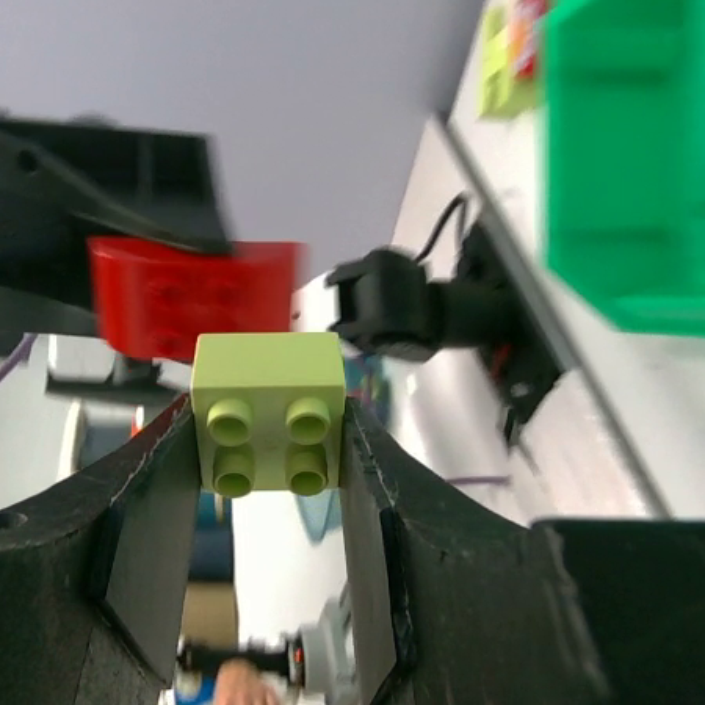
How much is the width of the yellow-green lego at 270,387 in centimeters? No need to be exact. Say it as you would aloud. three centimetres
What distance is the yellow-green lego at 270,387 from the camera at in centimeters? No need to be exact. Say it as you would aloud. twelve centimetres
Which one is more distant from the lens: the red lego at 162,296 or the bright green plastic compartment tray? the bright green plastic compartment tray
